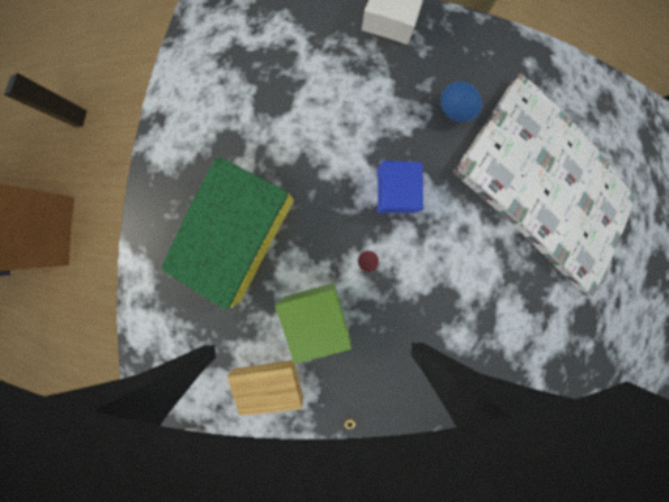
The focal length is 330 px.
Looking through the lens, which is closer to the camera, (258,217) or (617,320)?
(258,217)

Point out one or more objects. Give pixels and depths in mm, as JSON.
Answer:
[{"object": "block", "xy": [314, 323], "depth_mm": 243}, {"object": "book", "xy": [549, 183], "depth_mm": 272}, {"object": "ball", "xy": [461, 101], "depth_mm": 251}, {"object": "sponge", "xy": [226, 233], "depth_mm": 249}, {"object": "coin", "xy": [367, 260], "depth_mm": 288}]

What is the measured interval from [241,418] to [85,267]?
1320 mm

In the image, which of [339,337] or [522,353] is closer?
[339,337]

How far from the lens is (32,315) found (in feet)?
3.759

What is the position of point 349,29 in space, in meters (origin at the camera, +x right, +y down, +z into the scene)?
(0.016, -0.233, 0.287)

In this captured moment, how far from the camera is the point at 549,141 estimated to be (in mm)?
271

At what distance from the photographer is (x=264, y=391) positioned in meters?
0.270

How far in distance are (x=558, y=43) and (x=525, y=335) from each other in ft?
1.196

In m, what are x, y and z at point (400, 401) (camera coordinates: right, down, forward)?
(0.065, 0.149, 0.292)

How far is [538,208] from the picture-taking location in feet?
0.892

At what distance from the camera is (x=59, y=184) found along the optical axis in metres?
1.137

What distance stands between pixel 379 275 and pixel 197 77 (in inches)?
10.79

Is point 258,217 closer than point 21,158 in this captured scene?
Yes

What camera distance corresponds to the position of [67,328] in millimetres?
1147

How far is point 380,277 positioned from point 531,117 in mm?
227

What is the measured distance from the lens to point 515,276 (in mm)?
291

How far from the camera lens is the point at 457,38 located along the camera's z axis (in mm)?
287
